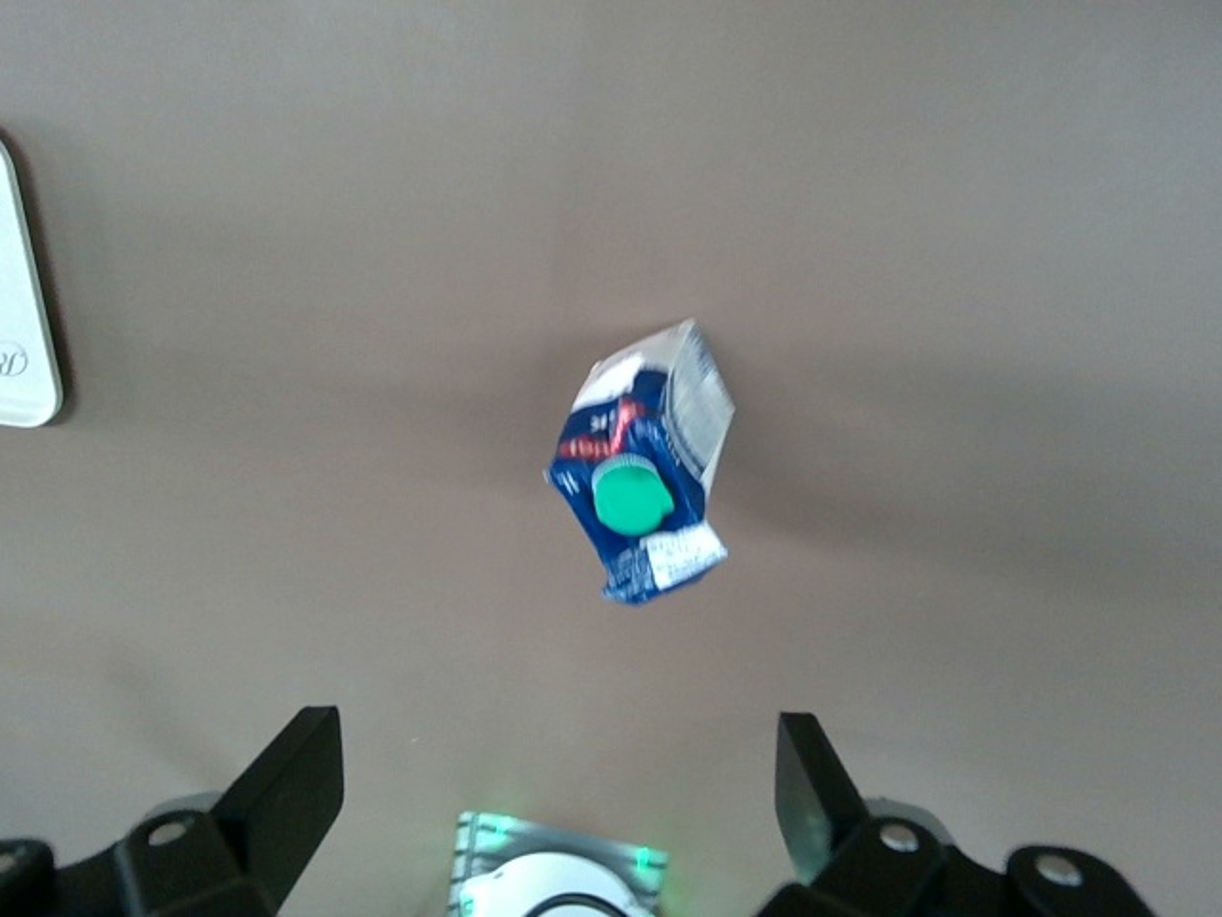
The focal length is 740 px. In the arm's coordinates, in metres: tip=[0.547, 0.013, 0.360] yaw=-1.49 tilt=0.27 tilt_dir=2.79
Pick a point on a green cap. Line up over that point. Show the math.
Green cap: pixel (634, 501)
Where the gripper would land: (630, 463)
Error right in the picture ≈ 0.002 m
Error up in the picture ≈ -0.017 m
Picture right, in the arm's axes = (cos(yaw), sin(yaw)) = (cos(-1.49), sin(-1.49)) = (0.081, -0.997)
Picture up, in the arm's axes = (-sin(yaw), cos(yaw)) = (0.997, 0.081)
Move = error right × picture right + error up × picture up = 0.002 × (0.081, -0.997) + (-0.017) × (0.997, 0.081) = (-0.017, -0.003) m
Goal = tip + move = (0.547, 0.013) + (-0.017, -0.003) = (0.530, 0.010) m
Distance to move = √((-0.017)² + (-0.003)²) = 0.017 m
Already lined up (within 0.02 m)? 0.017 < 0.02, so yes
